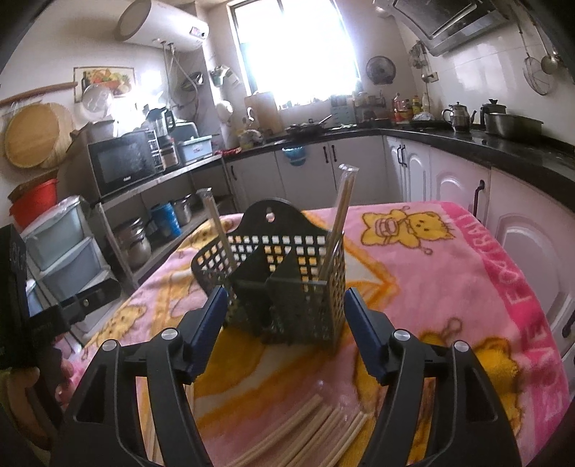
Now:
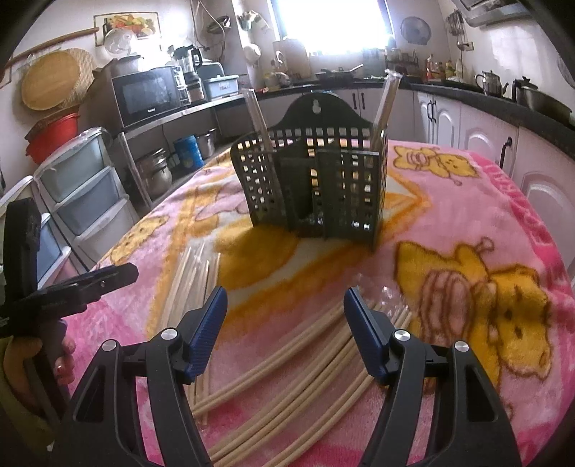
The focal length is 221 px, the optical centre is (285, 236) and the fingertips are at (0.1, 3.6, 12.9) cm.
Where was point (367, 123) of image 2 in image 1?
[322, 231]
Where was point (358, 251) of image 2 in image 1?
[319, 357]
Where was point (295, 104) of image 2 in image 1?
[250, 209]
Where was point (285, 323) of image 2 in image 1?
[255, 427]
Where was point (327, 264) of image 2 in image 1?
[290, 373]
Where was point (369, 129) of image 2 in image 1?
[324, 237]
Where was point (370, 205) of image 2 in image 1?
[325, 321]
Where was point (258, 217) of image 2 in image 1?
[226, 321]
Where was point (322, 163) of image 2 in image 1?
[275, 288]
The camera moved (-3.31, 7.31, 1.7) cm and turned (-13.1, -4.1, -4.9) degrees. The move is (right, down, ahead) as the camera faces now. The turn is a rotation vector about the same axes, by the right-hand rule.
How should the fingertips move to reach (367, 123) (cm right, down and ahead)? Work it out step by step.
In image 1: (322, 231)
Lens distortion: too large to triangulate
Estimated depth ≈ 21.8 cm
Right of the camera ≈ 9.4 cm
Down from the camera ≈ -13.0 cm
Offset = (right, down, depth) − fingertips = (9.4, -13.0, 21.8) − (0.1, 3.6, 12.9) = (9.3, -16.6, 8.9) cm
Would closing now pinch that exact spot? no
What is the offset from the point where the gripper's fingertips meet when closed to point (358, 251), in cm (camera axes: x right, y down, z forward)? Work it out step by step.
In image 1: (319, 357)
Lens distortion: too large to triangulate
Estimated depth ≈ 23.4 cm
Right of the camera ≈ 8.0 cm
Down from the camera ≈ 1.7 cm
Offset = (right, down, depth) − fingertips = (8.0, 1.7, 23.4) − (0.1, 3.6, 12.9) = (7.9, -1.9, 10.5) cm
Would closing now pinch that exact spot? no
